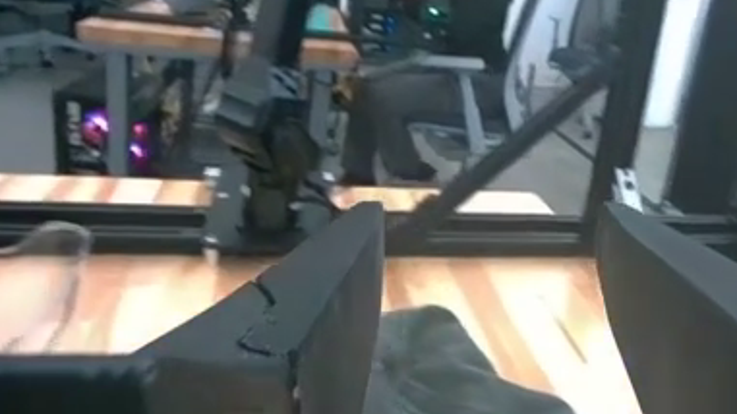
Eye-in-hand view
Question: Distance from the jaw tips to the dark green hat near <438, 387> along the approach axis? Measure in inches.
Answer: Around 7.5 inches

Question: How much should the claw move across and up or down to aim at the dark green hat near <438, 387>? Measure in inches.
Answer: 0.4 inches to the left / 8.3 inches down

